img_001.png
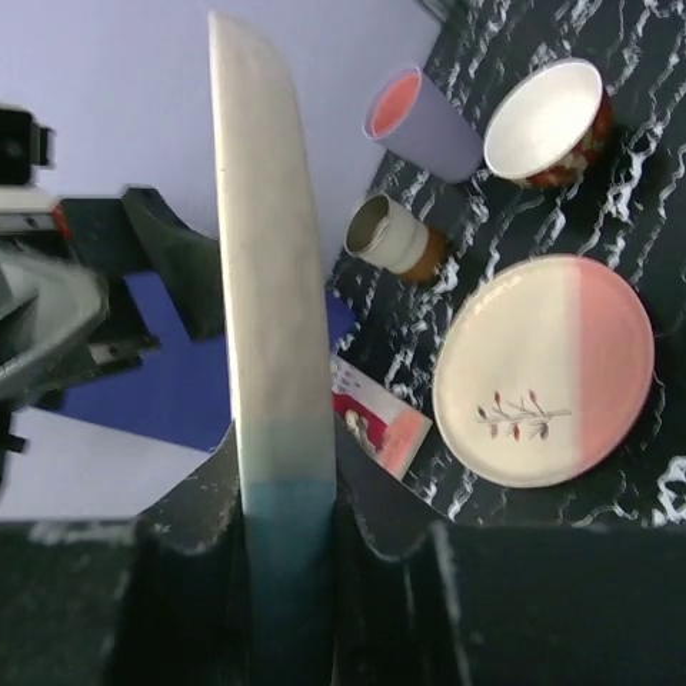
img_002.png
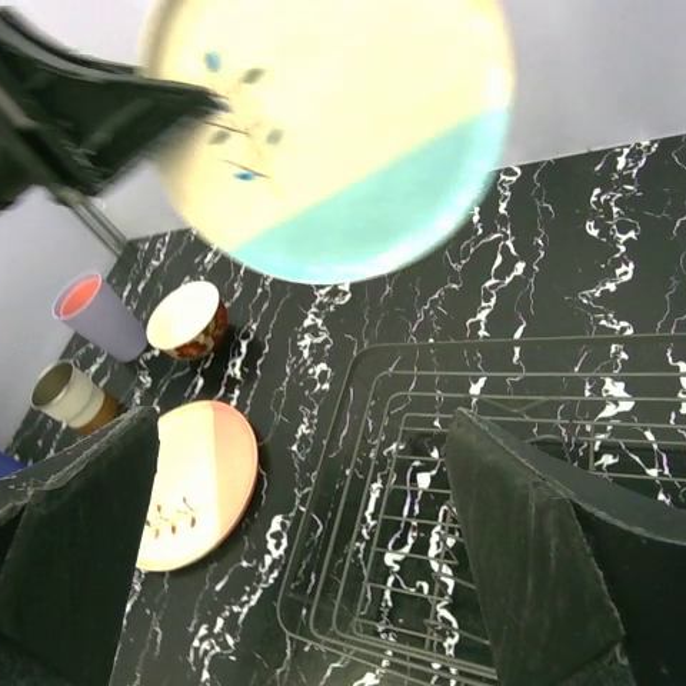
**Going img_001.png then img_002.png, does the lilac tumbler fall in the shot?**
yes

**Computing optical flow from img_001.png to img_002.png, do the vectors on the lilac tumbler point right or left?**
left

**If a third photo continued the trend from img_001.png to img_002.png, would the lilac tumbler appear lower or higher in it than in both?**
lower

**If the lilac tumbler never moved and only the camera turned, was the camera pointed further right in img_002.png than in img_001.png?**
yes

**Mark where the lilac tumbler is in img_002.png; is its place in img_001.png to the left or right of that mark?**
right

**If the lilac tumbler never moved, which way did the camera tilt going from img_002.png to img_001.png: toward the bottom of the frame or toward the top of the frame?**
toward the bottom of the frame

